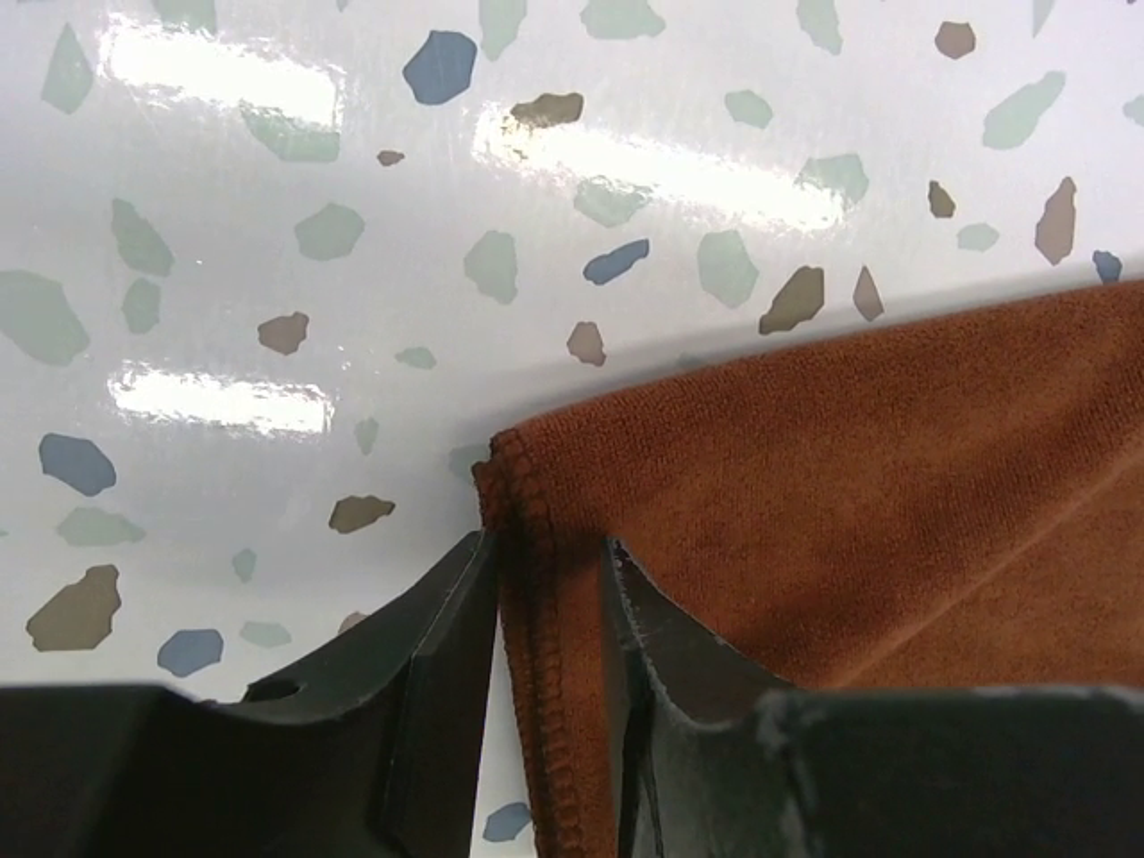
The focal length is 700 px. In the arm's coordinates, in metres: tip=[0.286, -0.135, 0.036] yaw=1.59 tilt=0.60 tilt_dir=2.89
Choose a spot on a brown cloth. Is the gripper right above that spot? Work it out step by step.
Brown cloth: at (896, 504)
Where the gripper would land: (540, 534)
Error right in the image ≈ 0.092 m
Error up in the image ≈ -0.001 m
Image right, in the arm's axes = (cos(yaw), sin(yaw)) = (cos(1.59), sin(1.59)) = (-0.019, 1.000)
Image up, in the arm's axes = (-sin(yaw), cos(yaw)) = (-1.000, -0.019)
Move = error right × image right + error up × image up = 0.092 × (-0.019, 1.000) + (-0.001) × (-1.000, -0.019) = (-0.001, 0.092) m
Target = tip + move = (0.286, -0.135) + (-0.001, 0.092) = (0.285, -0.043) m
Distance to move = √((-0.001)² + 0.092²) = 0.092 m
Lined up (within 0.02 m)? 0.092 ≥ 0.02, so no
